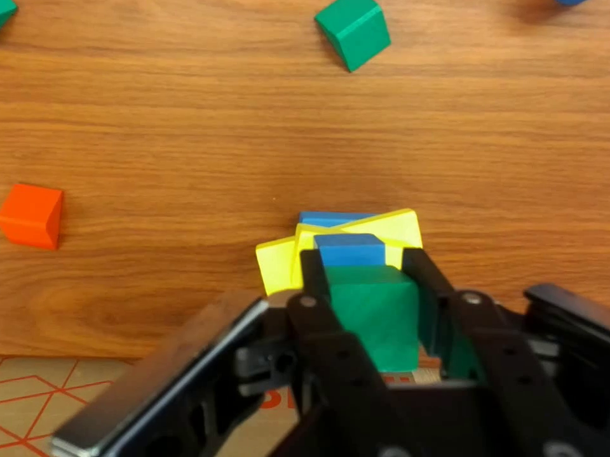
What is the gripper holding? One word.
Block
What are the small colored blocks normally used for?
Stacking and building
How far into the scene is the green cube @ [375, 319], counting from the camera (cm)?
15.4
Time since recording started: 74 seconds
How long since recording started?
It has been 74 seconds since recording started.
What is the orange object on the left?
A toy block
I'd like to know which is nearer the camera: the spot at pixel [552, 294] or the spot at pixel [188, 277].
spot at pixel [552, 294]
